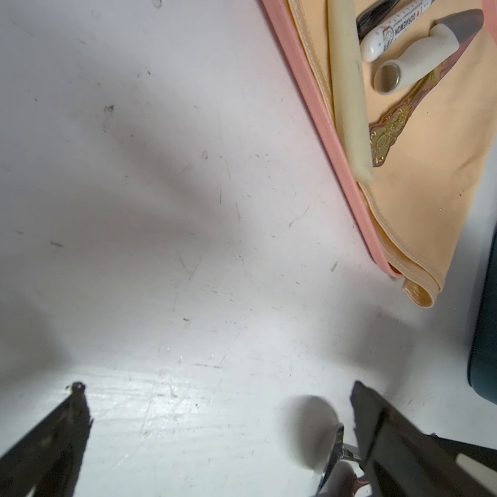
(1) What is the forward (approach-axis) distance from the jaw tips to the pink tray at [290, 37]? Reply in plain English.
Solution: Along where the gripper points, the separation between its tips and the pink tray is 11.0 cm.
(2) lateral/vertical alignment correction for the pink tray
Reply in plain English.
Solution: Relative to where the gripper currently aims, the pink tray lies 3.5 cm to the right and 11.2 cm up.
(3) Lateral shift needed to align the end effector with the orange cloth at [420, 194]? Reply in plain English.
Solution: Lining my fingers up with the orange cloth takes a sideways move of 16.1 cm to the right.
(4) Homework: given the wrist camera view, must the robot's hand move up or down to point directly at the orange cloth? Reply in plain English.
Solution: To point right at the orange cloth, the image-frame shift for the gripper is up.
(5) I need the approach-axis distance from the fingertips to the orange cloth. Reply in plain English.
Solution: To be level with the orange cloth, the gripper must still advance 15.6 cm.
